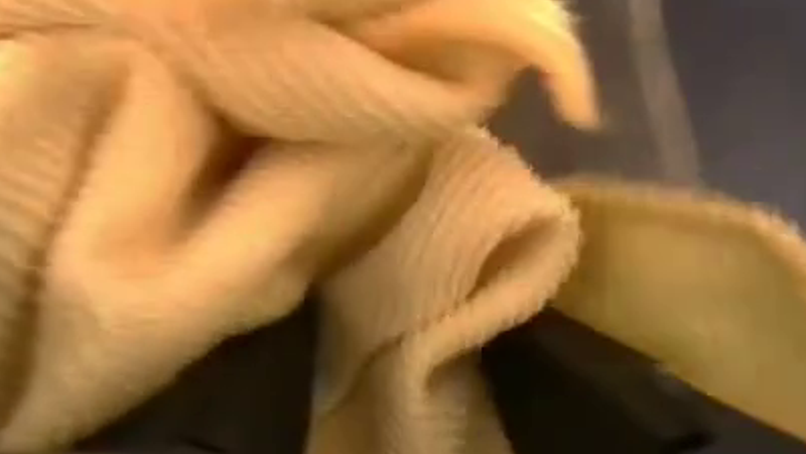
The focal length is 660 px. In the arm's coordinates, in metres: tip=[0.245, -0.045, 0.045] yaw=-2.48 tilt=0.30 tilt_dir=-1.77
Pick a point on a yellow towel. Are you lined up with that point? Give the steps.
Yellow towel: pixel (95, 192)
Spot straight below the gripper: (402, 331)
Offset right in the picture ~ -0.044 m
Offset up in the picture ~ 0.027 m
Picture right, in the arm's axes = (cos(yaw), sin(yaw)) = (cos(-2.48), sin(-2.48)) = (-0.789, -0.614)
Picture up, in the arm's axes = (-sin(yaw), cos(yaw)) = (0.614, -0.789)
Move = offset right * picture right + offset up * picture up = -0.044 * (-0.789, -0.614) + 0.027 * (0.614, -0.789) = (0.051, 0.006) m
Target = tip + move = (0.245, -0.045) + (0.051, 0.006) = (0.296, -0.039) m
Distance to move = sqrt(0.051**2 + 0.006**2) = 0.051 m
Lined up (within 0.02 m)? 0.051 >= 0.02, so no
